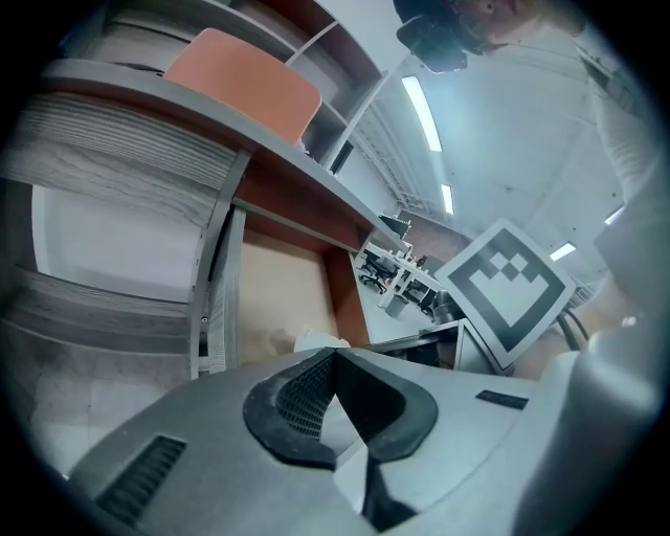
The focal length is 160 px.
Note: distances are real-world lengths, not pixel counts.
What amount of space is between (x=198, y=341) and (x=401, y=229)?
2591 millimetres

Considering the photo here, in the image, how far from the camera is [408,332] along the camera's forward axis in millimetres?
2099

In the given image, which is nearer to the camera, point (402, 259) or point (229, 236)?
point (229, 236)

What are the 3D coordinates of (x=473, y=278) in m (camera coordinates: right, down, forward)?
(0.075, 0.006, 0.069)

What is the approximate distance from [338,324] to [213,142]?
26.8 cm

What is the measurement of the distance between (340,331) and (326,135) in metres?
0.591

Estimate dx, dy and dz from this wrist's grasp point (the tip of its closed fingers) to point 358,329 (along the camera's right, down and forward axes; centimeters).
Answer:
(2.7, 3.7, 11.3)

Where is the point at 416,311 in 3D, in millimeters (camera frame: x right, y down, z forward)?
(1836, 982, 3261)

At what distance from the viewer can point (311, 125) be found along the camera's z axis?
426mm

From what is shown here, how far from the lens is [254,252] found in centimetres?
18.6

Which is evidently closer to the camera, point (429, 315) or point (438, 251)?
point (429, 315)

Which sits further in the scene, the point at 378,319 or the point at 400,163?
the point at 400,163

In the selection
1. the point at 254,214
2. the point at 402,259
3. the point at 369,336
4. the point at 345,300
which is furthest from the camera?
the point at 402,259

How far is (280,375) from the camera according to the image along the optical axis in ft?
0.206

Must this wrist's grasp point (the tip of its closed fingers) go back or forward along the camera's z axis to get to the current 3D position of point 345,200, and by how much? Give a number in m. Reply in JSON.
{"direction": "forward", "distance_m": 0.028}

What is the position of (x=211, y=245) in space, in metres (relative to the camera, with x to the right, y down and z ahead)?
(-0.113, -0.021, 0.123)

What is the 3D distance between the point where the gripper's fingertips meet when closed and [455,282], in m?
0.083

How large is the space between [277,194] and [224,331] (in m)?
0.129

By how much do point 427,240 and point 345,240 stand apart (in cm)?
524.3

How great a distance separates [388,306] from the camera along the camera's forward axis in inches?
88.38

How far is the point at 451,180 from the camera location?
8.792 ft

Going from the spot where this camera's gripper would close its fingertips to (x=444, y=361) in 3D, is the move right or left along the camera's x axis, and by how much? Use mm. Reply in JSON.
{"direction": "right", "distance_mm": 58}

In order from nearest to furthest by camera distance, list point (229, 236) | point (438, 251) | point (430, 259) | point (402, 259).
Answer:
point (229, 236) → point (430, 259) → point (402, 259) → point (438, 251)

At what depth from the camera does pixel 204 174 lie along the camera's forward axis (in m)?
0.092

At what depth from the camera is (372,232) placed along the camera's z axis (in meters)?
0.260

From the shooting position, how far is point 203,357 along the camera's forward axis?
17.8 cm

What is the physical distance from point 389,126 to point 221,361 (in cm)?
349.2
